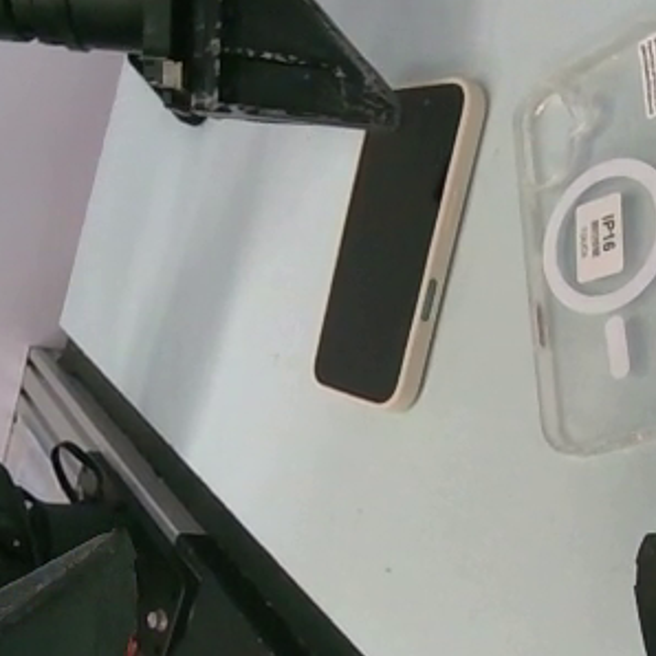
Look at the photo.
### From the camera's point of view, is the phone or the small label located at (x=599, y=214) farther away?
the phone

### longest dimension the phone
145 mm

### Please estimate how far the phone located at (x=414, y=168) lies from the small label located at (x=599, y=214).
110 mm

